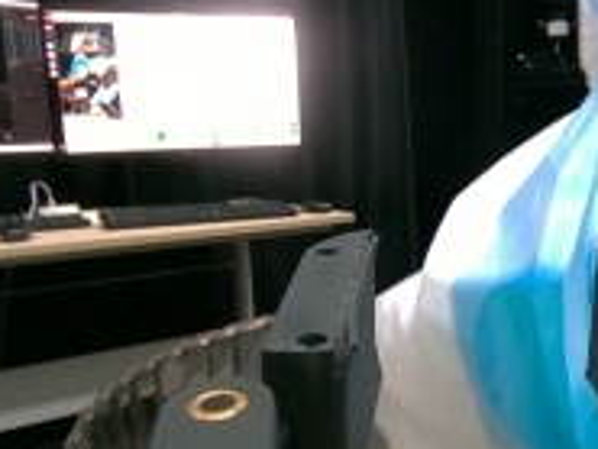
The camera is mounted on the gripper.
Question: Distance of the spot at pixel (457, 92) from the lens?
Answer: Approximately 148.2 centimeters.

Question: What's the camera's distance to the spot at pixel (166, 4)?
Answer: Roughly 206.0 centimeters from the viewpoint.

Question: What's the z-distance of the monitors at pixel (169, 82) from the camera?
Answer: Somewhere near 181.5 centimeters.

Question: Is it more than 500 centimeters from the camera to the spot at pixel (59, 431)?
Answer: No

